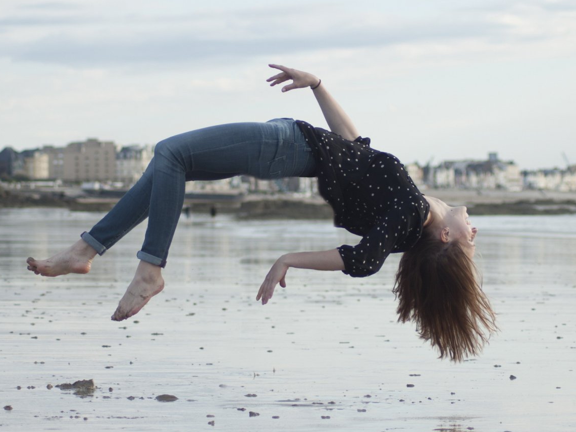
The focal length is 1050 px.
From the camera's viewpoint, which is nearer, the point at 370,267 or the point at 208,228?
the point at 370,267

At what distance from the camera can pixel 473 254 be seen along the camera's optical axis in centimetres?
548

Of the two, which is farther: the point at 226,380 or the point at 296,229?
the point at 296,229

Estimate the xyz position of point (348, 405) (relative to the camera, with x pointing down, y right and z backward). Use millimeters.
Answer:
(1081, 346, -5974)

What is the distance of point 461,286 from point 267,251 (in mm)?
19533

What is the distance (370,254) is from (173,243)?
2428cm

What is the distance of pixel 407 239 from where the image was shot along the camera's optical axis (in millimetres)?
5450

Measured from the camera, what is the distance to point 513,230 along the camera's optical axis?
1684 inches

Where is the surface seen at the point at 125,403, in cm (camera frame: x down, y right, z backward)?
(106, -92, -601)

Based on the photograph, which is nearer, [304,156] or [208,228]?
[304,156]

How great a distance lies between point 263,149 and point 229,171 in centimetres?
21

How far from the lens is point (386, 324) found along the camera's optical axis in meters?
10.0

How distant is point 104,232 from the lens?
17.7 ft

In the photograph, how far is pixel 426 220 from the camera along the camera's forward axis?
17.7 feet

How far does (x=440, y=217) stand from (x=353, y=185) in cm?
55

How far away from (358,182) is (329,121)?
1.84 feet

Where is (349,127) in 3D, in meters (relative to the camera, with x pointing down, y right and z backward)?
(-0.47, 0.33, -5.61)

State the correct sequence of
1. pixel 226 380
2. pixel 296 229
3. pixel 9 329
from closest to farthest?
pixel 226 380, pixel 9 329, pixel 296 229

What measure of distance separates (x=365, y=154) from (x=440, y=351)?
1.25 metres

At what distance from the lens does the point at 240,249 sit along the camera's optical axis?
85.7 feet

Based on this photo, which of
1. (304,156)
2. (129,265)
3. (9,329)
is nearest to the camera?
(304,156)

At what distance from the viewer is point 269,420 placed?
556 cm

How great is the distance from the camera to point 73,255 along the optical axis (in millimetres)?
5396
